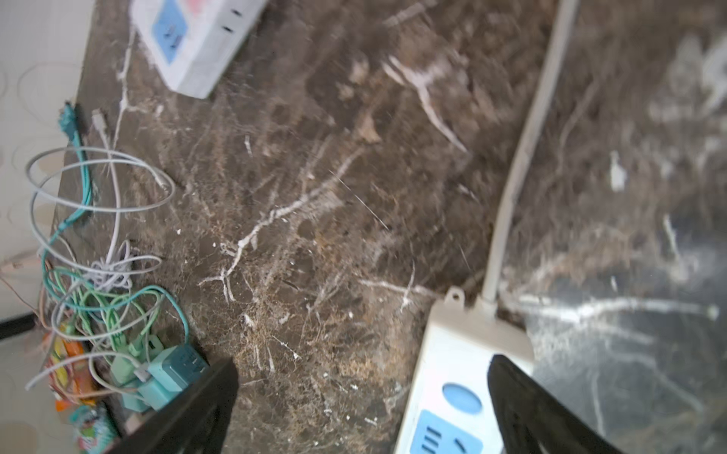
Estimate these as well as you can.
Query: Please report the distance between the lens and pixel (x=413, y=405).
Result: The depth is 0.149 metres.
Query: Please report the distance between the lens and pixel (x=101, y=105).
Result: The depth is 0.304 metres.
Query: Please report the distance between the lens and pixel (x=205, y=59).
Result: The depth is 0.194 metres.
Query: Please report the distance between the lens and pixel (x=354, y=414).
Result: The depth is 0.205 metres.
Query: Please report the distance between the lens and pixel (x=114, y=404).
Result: The depth is 0.419 metres.
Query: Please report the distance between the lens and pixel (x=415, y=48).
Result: The depth is 0.146 metres.
